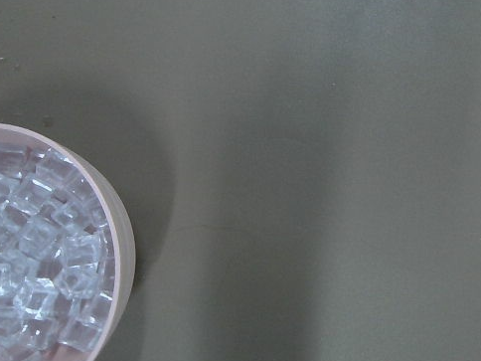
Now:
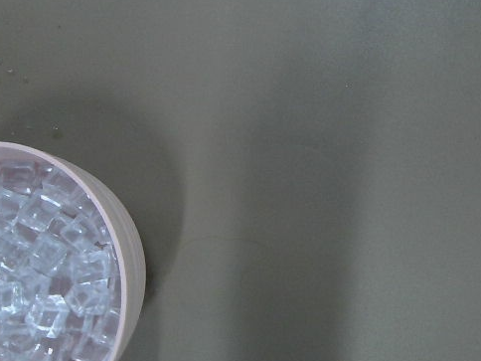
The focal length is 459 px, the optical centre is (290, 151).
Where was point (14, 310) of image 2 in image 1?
[2, 292]
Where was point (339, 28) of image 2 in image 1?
[328, 29]
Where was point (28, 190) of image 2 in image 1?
[19, 174]
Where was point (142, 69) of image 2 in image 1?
[136, 61]
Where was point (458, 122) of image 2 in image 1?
[437, 121]
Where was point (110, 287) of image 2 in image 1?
[100, 271]
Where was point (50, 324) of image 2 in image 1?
[38, 307]
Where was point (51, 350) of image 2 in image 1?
[38, 332]
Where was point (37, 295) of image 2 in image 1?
[26, 277]
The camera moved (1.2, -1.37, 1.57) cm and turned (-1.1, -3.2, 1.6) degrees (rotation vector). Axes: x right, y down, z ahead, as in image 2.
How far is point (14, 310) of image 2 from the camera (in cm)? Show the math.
Match in image 1: (2, 292)
Lens distortion: small
With the camera's turn undone = (2, 292) rotated by (1.1, 3.2, -1.6) degrees = (42, 285)
Disparity in x = 42 − 14 = 28 px
Pixels from centre = 42 − 290 = -248 px
Depth = (focal length × move right − pixels from centre × move ahead) ÷ disparity = (459 × 1.2 − (-248) × 1.57) ÷ 28 = (550.8 − (-389.36)) ÷ 28 = 940.16 ÷ 28 = 33.6 cm
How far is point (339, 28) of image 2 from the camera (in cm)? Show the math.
Match in image 1: (328, 29)
Lens distortion: small
With the camera's turn undone = (328, 29) rotated by (1.1, 3.2, -1.6) degrees = (351, 17)
Disparity in x = 351 − 339 = 12 px
Pixels from centre = 351 − 290 = 61 px
Depth = (focal length × move right − pixels from centre × move ahead) ÷ disparity = (459 × 1.2 − 61 × 1.57) ÷ 12 = (550.8 − 95.77) ÷ 12 = 455.03 ÷ 12 = 37.9 cm
